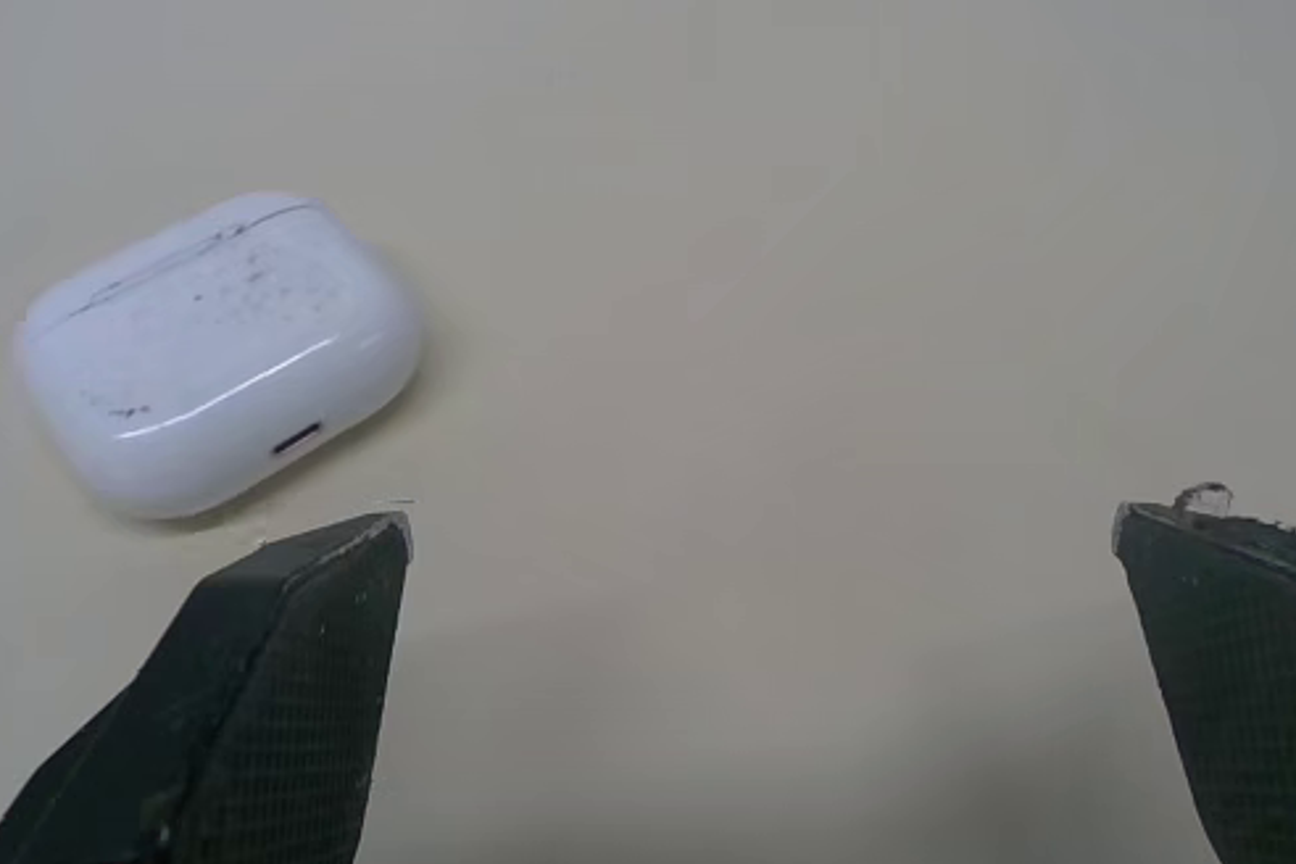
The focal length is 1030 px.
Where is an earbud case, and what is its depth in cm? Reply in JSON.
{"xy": [222, 351], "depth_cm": 13.6}
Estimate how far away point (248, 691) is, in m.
0.065
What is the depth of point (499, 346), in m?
0.157
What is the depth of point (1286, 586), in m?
0.073
